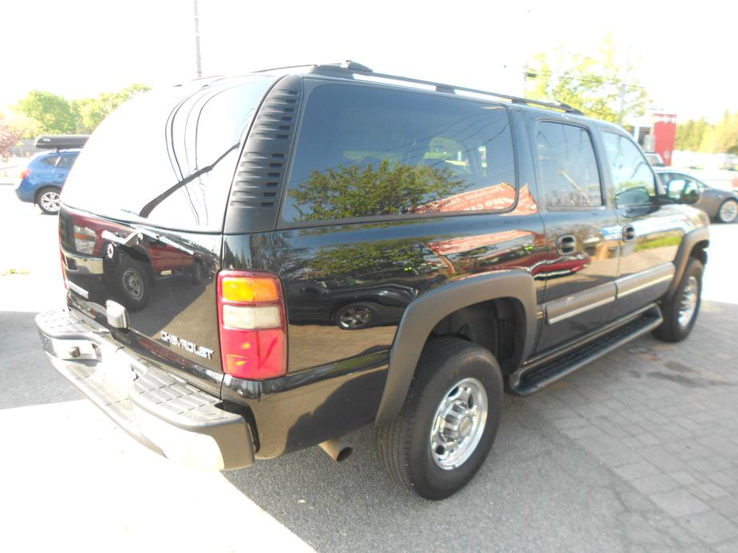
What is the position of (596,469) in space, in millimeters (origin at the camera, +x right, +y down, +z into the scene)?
(1250, 1064, 2795)

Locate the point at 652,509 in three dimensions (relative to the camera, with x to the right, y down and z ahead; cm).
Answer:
(138, 114, 248)

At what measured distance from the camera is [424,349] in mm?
2465

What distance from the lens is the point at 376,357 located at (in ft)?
6.72

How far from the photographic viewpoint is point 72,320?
2693mm

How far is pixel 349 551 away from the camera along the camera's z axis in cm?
218

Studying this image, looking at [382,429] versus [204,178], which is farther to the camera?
[382,429]

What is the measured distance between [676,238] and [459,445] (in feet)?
9.71

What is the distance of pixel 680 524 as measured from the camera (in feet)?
7.84

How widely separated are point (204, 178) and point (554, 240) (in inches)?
76.0

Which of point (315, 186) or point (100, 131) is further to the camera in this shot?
point (100, 131)

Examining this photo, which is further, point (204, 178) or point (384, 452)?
point (384, 452)

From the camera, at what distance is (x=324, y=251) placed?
186 centimetres

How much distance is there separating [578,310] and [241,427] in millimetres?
2311

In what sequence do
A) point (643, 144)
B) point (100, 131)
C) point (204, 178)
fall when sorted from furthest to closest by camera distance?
point (643, 144)
point (100, 131)
point (204, 178)

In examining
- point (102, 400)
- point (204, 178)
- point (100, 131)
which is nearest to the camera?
point (204, 178)

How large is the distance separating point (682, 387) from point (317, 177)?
3.51m

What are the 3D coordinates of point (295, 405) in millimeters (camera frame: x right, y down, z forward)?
(-267, 470, 1853)

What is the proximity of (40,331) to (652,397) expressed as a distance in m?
4.00

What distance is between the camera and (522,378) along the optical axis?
122 inches

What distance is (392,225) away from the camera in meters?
2.09

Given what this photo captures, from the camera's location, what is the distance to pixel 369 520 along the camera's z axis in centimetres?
237

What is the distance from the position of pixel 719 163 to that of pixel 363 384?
63.1 meters
